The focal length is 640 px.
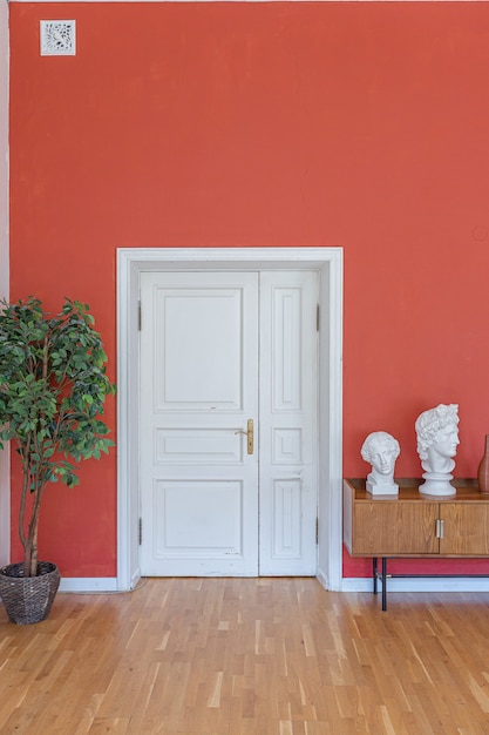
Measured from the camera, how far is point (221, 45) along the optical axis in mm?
4199

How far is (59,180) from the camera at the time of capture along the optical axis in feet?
13.9

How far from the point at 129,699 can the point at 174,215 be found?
9.27 feet

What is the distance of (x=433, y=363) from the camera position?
4.23 meters

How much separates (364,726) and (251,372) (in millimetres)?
2382

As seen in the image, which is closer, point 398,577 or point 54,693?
point 54,693

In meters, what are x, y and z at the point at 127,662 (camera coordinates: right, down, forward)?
(-0.59, 1.49, 3.24)

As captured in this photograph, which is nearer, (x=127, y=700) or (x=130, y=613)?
(x=127, y=700)

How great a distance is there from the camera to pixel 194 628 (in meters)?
3.64

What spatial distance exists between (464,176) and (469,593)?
8.96 feet

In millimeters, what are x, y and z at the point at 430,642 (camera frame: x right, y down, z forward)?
(1008, 1486, 3469)

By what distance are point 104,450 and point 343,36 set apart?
305 cm

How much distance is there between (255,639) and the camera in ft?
11.5

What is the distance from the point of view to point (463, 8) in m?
4.18

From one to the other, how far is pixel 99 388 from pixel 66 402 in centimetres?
21

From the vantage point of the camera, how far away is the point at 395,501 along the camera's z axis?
3859mm

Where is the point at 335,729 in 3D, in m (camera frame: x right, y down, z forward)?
(0.38, 1.49, 2.64)

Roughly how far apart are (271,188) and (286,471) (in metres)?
1.94

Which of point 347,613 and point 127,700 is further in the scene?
point 347,613

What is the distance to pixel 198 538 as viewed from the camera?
4.53 metres

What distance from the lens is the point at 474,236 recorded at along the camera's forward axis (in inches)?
166
